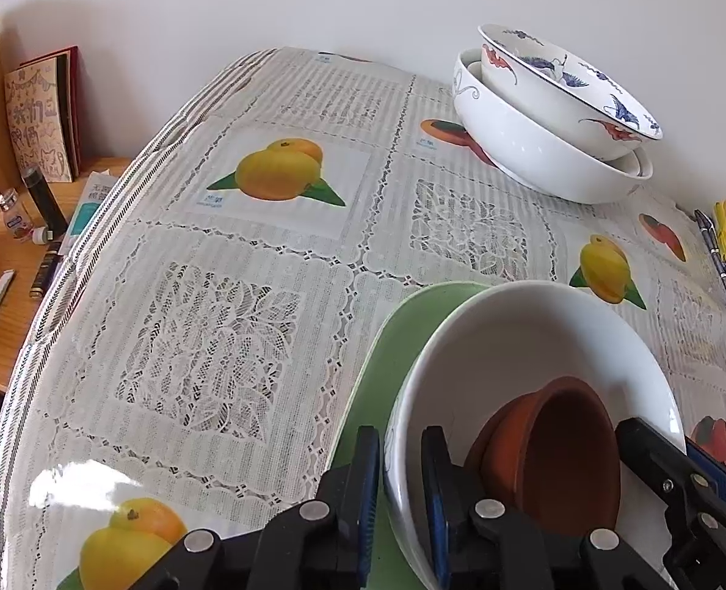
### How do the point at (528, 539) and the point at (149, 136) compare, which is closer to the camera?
The point at (528, 539)

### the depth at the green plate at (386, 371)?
About 13.3 centimetres

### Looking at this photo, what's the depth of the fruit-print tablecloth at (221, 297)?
About 18.0 centimetres

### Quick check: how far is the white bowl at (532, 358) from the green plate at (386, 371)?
About 5.6 centimetres

